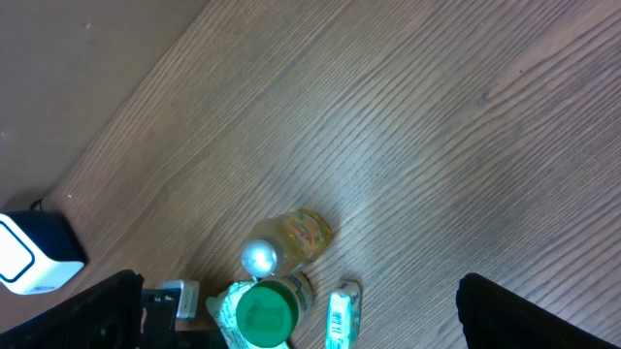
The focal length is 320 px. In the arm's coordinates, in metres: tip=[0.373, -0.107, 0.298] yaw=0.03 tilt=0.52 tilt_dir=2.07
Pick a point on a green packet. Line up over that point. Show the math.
Green packet: pixel (343, 305)
Spot straight below the gripper: (371, 209)
Offset right in the picture ~ -0.026 m
Offset up in the picture ~ -0.102 m
Picture right, in the arm's axes = (cos(yaw), sin(yaw)) = (cos(0.03), sin(0.03)) = (1.000, 0.030)
Picture up, in the arm's axes = (-sin(yaw), cos(yaw)) = (-0.030, 1.000)
Move = offset right * picture right + offset up * picture up = -0.026 * (1.000, 0.030) + (-0.102) * (-0.030, 1.000) = (-0.023, -0.103) m
New position = tip + move = (0.373, -0.107) + (-0.023, -0.103) = (0.350, -0.210) m
Distance to move = sqrt((-0.023)**2 + (-0.103)**2) = 0.106 m
Lined up before the move (within 0.02 m)? 0.106 >= 0.02, so no
